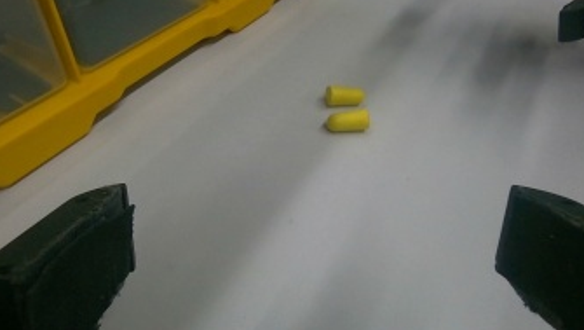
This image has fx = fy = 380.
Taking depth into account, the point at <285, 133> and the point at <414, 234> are 9.3 centimeters apart.
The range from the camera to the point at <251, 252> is 17.4 centimeters.
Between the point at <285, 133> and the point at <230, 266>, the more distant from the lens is the point at <285, 133>.
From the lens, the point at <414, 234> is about 19.0 centimeters away.
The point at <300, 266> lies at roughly 17.2 centimeters from the camera.
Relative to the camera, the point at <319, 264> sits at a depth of 17.4 centimeters.
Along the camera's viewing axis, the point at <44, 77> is 18.3 centimeters out.
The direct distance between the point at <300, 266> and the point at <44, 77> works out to 15.5 centimeters.
